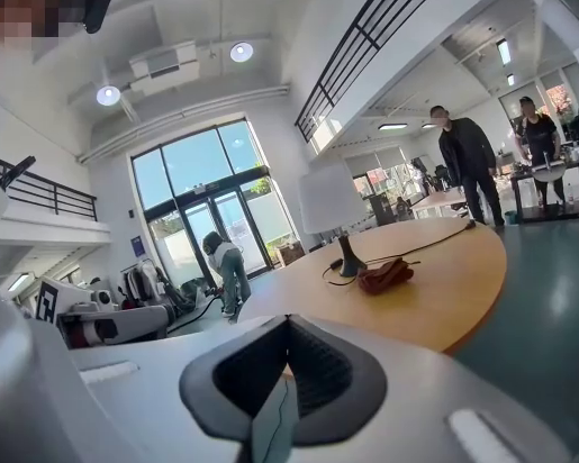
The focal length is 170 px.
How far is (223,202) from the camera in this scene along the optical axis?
420.0 cm

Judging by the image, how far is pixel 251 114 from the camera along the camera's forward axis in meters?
4.17

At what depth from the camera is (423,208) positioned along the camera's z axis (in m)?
2.21

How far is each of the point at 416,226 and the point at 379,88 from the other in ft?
8.03

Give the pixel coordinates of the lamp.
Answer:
(334, 208)

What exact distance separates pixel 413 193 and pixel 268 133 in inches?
212.69

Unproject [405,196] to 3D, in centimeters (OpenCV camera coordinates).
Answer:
(409.7, -126.5, 527.1)

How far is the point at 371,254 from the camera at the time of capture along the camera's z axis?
0.64 metres

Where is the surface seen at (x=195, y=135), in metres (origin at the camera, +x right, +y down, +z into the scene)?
(-2.650, -2.706, 4.055)

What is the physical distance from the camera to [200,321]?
8.710 feet

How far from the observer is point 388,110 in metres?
2.94

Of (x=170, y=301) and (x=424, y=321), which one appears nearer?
(x=424, y=321)

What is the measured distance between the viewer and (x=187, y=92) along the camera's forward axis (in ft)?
11.14

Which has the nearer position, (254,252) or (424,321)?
(424,321)

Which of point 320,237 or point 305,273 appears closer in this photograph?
point 305,273

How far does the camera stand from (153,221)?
146.51 inches

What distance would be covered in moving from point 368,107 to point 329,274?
10.036 feet

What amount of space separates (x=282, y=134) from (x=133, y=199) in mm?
4294
